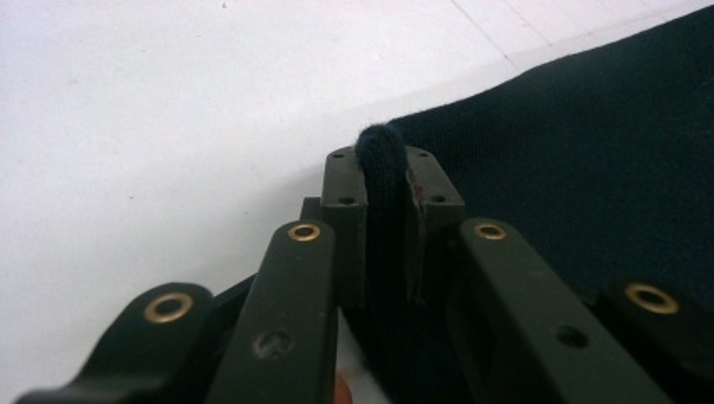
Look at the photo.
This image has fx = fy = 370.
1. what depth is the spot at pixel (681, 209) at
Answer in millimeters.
Maybe 123mm.
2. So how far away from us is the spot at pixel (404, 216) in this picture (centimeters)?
It's about 9.4cm away.
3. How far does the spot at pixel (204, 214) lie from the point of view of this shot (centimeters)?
Estimated at 10.9cm.
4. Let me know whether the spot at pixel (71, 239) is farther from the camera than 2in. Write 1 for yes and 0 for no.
1
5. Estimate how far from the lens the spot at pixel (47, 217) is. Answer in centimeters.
Close to 10.2cm.
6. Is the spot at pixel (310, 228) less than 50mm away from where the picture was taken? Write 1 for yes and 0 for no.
0
